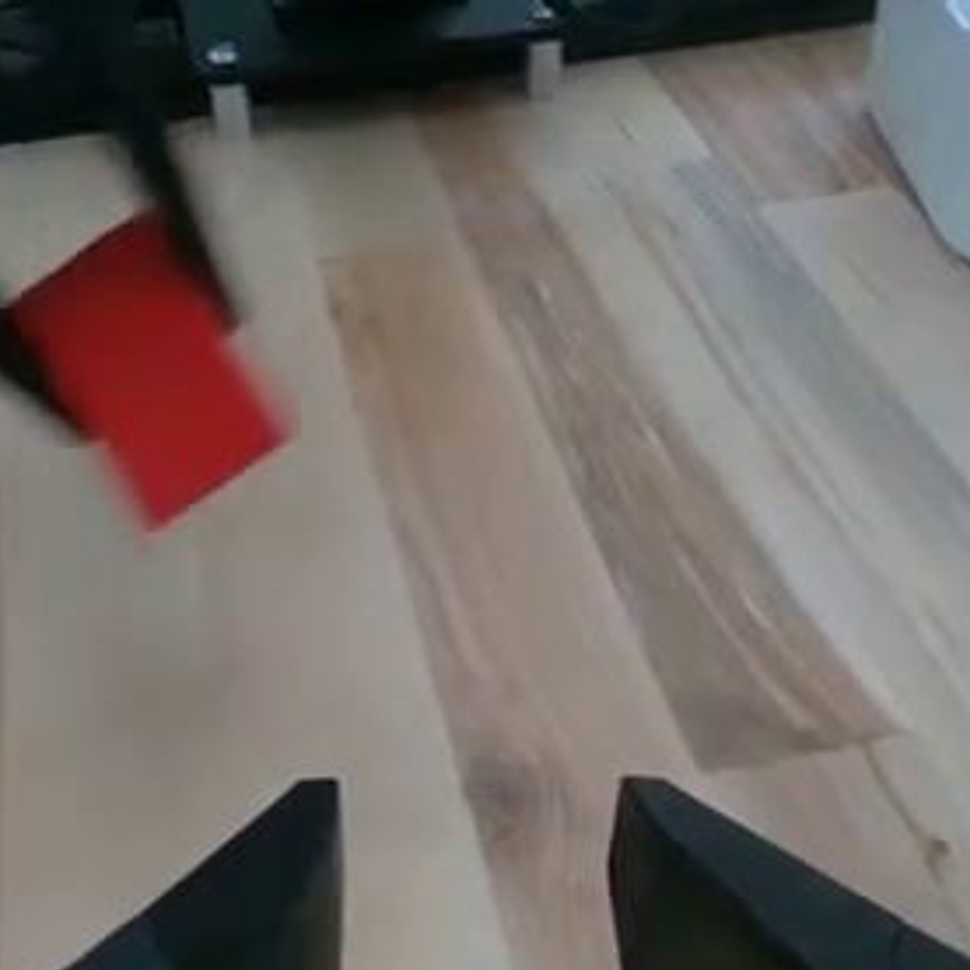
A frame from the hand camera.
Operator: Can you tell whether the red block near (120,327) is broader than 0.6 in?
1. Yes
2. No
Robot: 1. Yes
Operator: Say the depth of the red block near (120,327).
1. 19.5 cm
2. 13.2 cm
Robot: 1. 19.5 cm
